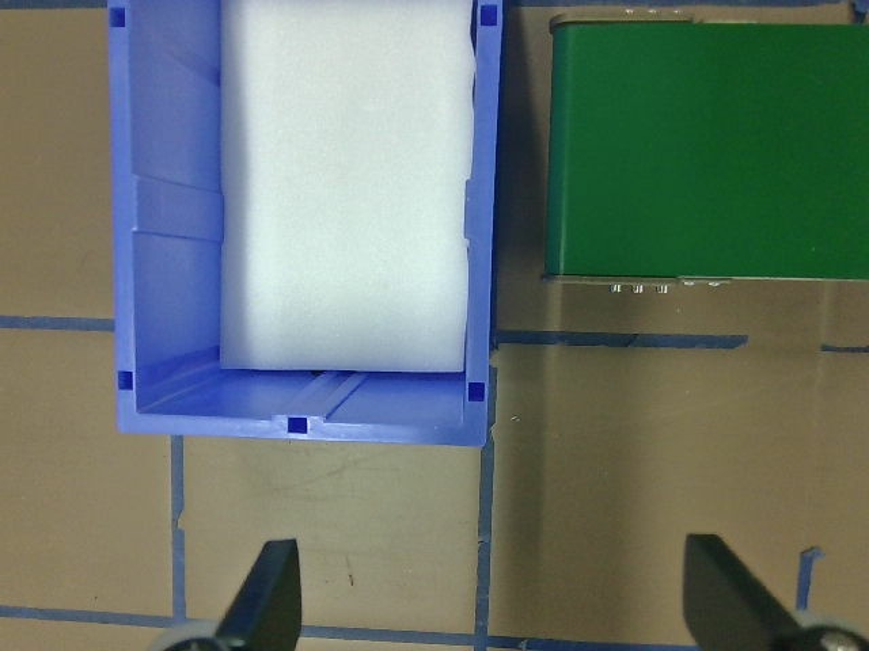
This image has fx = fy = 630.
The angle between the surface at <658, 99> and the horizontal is 1°.
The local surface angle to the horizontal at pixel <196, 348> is 88°.
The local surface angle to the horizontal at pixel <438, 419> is 85°.
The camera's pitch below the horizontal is 83°.
